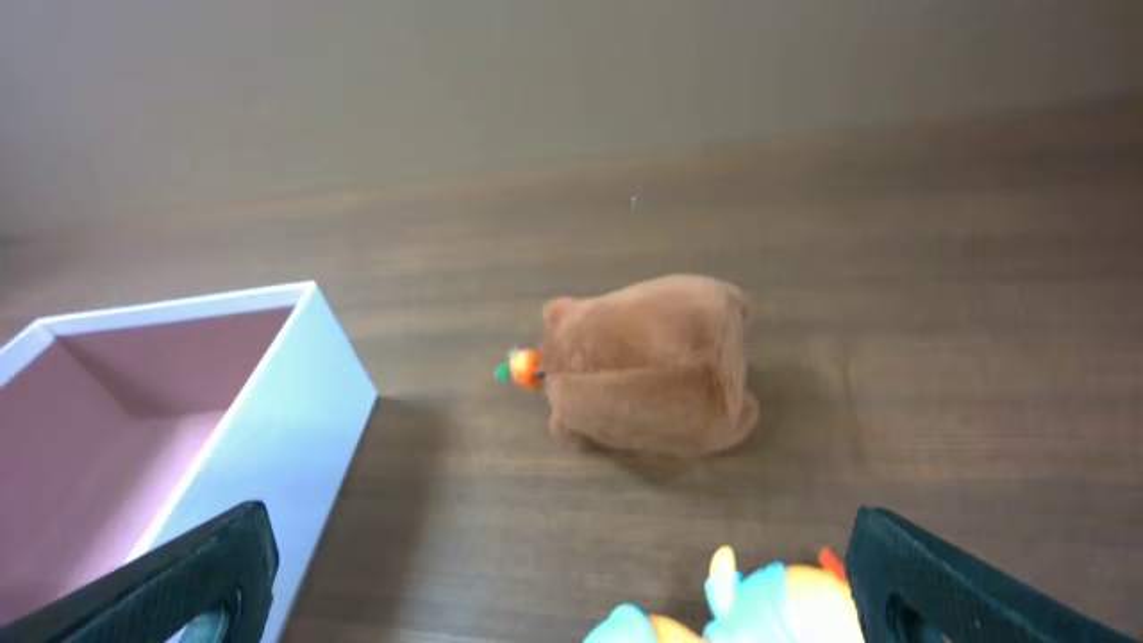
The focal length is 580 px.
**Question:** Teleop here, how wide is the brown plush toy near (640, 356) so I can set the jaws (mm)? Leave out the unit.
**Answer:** 74

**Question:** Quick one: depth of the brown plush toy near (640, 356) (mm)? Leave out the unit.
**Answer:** 242

